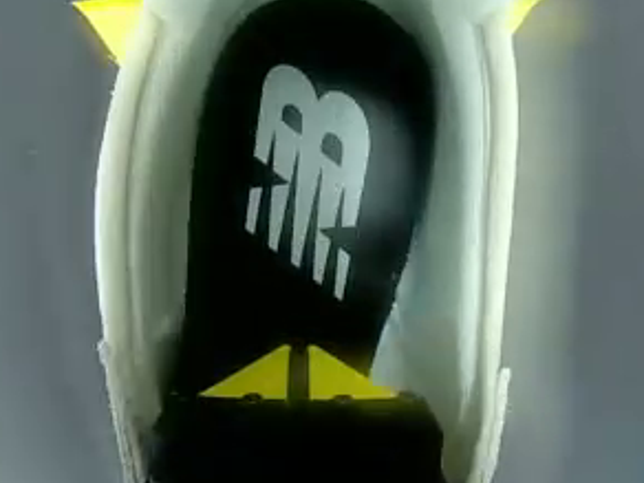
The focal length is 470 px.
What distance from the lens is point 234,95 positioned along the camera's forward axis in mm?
107

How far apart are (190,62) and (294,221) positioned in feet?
0.16

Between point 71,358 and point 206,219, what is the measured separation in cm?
11.4

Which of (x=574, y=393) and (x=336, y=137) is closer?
(x=336, y=137)

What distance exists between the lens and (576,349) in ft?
0.61

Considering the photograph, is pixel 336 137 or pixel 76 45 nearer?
pixel 336 137

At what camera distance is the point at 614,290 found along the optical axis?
0.591 ft

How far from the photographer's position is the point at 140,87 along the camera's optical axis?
0.233 feet

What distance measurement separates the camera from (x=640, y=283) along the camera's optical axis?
18.1cm

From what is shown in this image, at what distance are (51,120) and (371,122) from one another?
0.12 metres

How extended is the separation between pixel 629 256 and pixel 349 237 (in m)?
0.14

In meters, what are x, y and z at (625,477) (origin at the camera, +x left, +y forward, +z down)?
(-0.187, 0.217, 0.154)

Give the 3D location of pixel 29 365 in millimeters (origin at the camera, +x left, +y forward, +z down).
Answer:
(129, 175, 60)

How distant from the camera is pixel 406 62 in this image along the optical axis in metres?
0.10

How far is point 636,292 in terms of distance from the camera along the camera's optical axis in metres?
0.18

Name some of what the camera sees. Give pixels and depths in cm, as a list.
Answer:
- black insole (320, 164): 11.5 cm

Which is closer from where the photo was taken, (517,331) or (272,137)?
(272,137)

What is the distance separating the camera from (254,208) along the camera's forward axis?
0.12 meters
